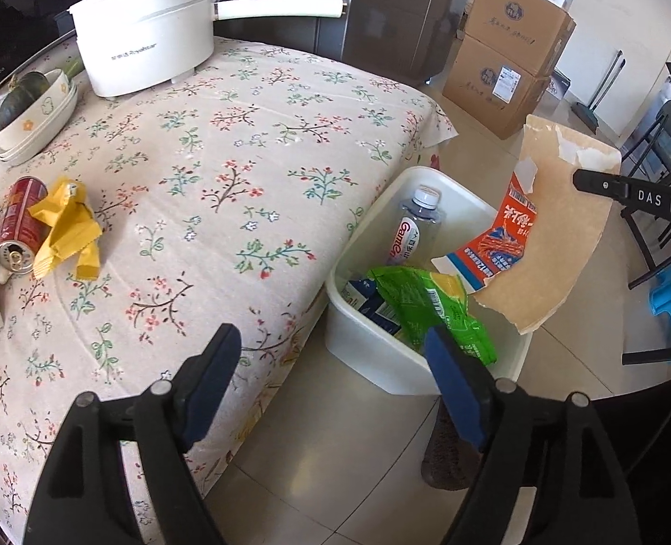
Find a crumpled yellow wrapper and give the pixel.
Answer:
[65,229]

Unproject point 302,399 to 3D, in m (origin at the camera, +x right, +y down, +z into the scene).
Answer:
(-0.053, 0.209, 0.441)

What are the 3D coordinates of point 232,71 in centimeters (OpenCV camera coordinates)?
(-14.8, -28.5, 32.0)

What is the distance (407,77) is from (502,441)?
1.00m

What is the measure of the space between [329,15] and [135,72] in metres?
0.31

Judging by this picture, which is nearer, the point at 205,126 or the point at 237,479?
the point at 205,126

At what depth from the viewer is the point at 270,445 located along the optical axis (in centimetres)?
39.9

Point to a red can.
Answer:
(17, 225)

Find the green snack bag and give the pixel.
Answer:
[431,305]

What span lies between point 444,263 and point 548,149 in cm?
16.0

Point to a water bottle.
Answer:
(415,234)

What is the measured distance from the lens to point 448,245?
15.29 inches

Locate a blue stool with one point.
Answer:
(667,296)

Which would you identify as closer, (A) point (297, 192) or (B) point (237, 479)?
(A) point (297, 192)

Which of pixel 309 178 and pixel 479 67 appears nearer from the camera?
pixel 309 178

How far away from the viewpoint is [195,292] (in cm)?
17.7

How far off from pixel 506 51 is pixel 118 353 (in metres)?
1.20

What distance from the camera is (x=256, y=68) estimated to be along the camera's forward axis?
0.33 m

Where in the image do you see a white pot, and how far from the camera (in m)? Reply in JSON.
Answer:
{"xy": [142, 42], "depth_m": 0.209}

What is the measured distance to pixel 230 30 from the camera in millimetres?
506

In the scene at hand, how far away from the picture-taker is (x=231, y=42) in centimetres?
38.1

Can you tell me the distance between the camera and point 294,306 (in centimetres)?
18.8

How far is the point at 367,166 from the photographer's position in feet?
0.81
